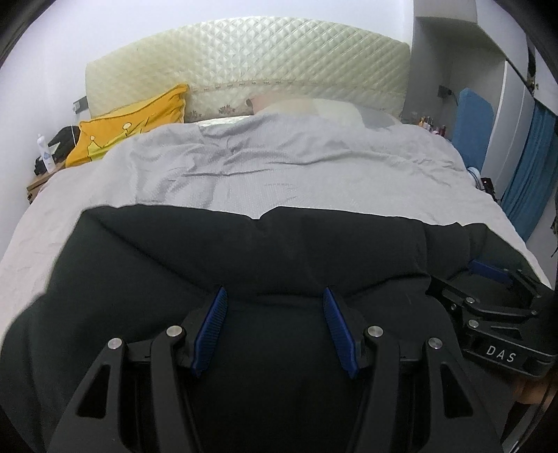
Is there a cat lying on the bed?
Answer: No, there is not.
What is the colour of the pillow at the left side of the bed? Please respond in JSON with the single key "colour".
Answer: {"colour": "yellow"}
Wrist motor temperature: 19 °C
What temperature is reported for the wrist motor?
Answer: 19 °C
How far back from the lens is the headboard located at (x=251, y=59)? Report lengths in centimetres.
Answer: 72.7 cm
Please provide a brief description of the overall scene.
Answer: The photograph shows a bedroom in which a bed with a pale cover stands against a light wall. A large black cloth with dark blue strips fills the foreground, and a black gripper is visible at the right edge. A small bedside surface holding a few items can be seen at the left.
